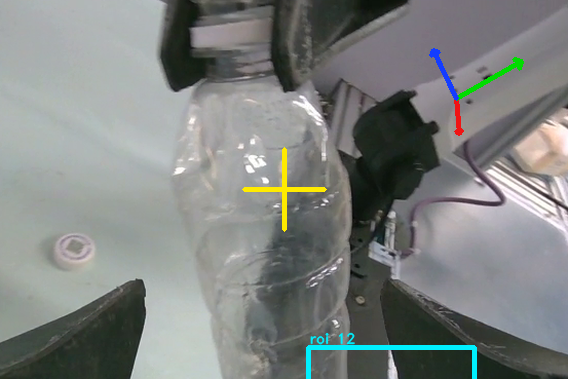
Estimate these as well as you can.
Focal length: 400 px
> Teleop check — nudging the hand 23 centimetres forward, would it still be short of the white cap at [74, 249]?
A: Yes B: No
B
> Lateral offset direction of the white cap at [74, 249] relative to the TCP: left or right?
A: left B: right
A
